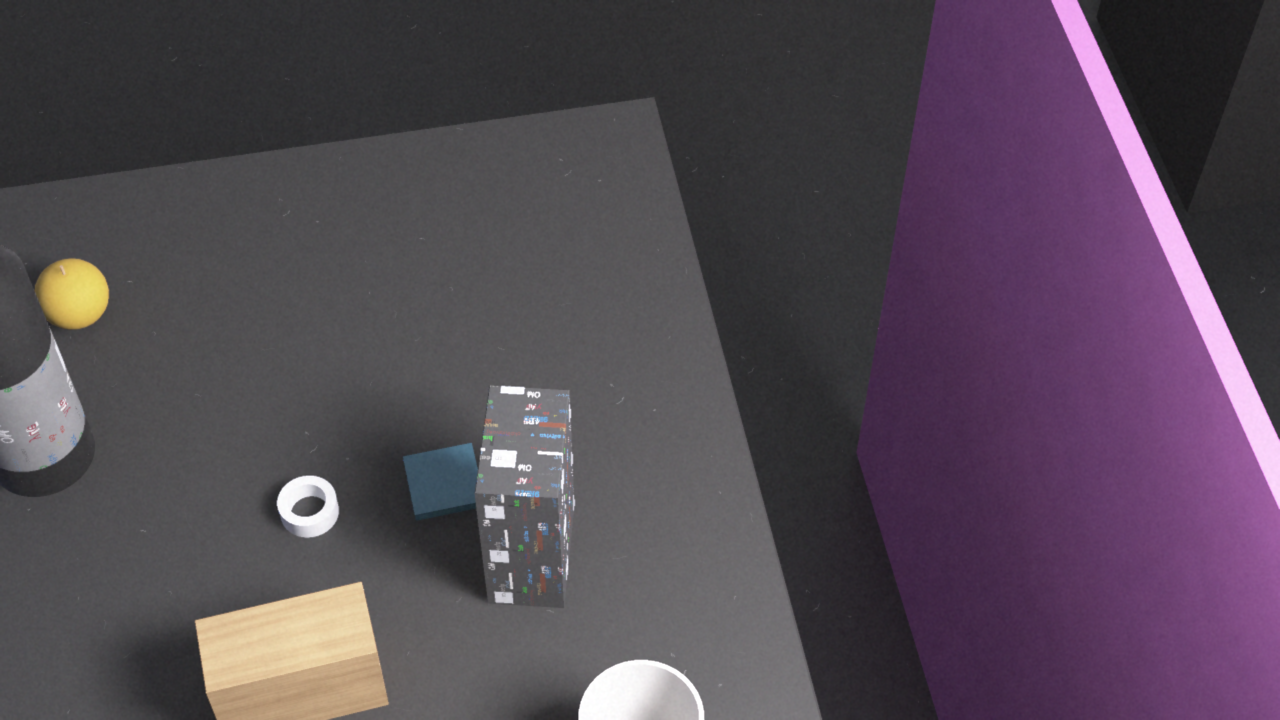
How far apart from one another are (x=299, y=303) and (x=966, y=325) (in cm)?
66.5

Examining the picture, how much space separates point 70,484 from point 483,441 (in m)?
0.40

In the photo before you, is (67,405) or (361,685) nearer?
(361,685)

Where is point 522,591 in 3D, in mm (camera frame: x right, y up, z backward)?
(-94, -185, -1551)

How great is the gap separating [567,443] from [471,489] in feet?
0.52

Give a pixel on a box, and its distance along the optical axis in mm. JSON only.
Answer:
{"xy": [526, 495], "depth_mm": 1431}

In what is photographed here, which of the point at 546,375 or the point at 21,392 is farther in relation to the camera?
the point at 546,375

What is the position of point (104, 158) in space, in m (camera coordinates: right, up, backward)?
(-0.780, 0.293, -2.828)

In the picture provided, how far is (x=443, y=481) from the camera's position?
5.342 feet

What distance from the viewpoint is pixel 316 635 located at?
4.770ft

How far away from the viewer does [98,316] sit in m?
1.71

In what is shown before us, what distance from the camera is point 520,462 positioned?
1.45 m

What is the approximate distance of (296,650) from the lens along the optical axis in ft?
4.75

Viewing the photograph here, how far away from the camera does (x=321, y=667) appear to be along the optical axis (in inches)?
56.80

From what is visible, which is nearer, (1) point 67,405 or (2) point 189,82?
(1) point 67,405

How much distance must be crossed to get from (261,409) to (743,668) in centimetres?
47.8

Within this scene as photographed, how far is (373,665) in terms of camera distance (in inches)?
57.55

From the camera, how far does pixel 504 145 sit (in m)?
1.86
